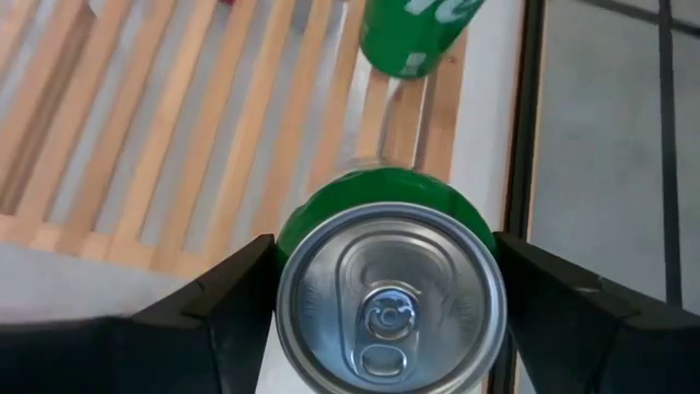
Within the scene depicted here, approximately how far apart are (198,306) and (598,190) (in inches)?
69.00

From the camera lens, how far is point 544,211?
138.5cm

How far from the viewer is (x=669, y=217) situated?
1.48 metres

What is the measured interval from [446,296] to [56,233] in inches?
9.17

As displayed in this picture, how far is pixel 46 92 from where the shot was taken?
0.23m

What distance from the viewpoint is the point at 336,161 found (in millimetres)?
249

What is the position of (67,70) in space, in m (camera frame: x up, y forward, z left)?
(0.083, 0.234, 0.187)

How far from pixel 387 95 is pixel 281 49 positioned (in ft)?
0.28

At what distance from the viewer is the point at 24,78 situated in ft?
0.73

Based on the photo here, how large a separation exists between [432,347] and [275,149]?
0.19m

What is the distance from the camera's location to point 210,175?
233 mm

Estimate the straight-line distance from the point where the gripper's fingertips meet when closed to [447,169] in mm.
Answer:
170

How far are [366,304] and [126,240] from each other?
7.55 inches

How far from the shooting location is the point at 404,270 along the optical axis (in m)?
0.08

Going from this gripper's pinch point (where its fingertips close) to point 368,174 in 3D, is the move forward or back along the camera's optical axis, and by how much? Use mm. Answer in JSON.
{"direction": "back", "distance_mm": 22}

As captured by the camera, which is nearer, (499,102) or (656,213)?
(499,102)

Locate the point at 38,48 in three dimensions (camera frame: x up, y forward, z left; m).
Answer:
(0.095, 0.228, 0.200)

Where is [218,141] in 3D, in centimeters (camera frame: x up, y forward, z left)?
(3.6, 23.7, 8.6)

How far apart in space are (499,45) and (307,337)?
21.66 inches

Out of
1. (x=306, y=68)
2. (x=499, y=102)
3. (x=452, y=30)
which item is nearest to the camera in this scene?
(x=452, y=30)

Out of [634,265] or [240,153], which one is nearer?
[240,153]

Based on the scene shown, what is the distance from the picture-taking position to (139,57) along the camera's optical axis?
24.1 centimetres

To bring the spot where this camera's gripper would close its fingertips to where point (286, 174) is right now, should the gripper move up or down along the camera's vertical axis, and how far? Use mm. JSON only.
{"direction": "up", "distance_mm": 32}

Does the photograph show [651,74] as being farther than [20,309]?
Yes

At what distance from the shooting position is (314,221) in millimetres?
85

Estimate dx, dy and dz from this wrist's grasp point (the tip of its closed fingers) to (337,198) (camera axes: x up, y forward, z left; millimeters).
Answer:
(18, -24, 13)

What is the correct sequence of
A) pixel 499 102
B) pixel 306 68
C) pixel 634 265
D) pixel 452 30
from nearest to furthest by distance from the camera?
pixel 452 30 < pixel 306 68 < pixel 499 102 < pixel 634 265
